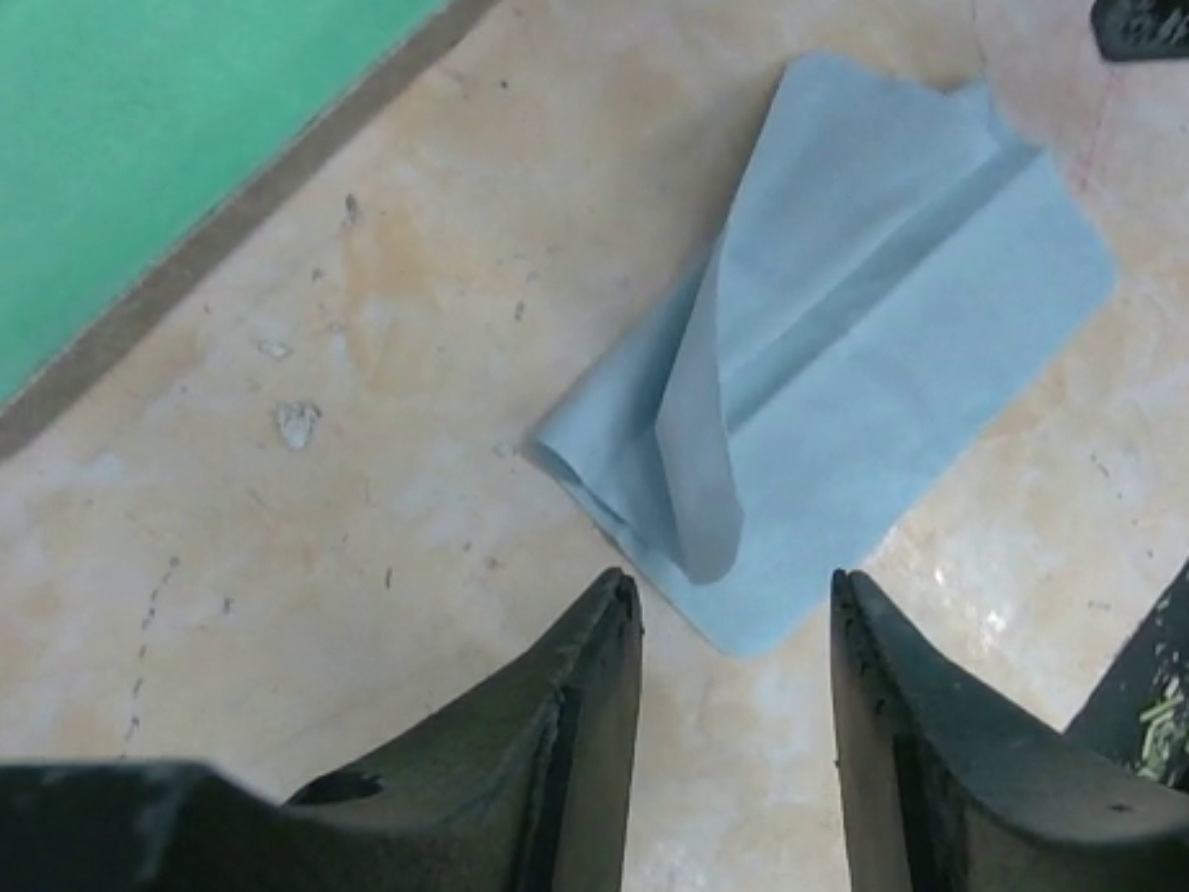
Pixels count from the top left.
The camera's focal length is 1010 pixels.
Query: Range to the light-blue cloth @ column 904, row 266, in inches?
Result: 9.0 inches.
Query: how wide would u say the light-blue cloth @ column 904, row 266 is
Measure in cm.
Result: 7.1 centimetres.
